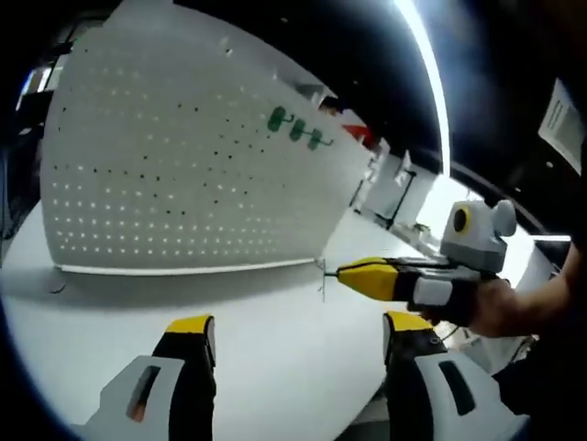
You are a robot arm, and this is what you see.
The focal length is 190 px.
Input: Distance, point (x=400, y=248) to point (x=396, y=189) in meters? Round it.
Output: Roughly 4.1 m
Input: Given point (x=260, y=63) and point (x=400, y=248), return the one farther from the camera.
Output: Point (x=260, y=63)
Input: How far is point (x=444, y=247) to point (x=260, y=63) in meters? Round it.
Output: Roughly 3.1 m
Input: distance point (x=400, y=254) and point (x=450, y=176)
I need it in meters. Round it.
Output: Roughly 4.7 m
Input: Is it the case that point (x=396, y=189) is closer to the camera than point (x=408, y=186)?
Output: No
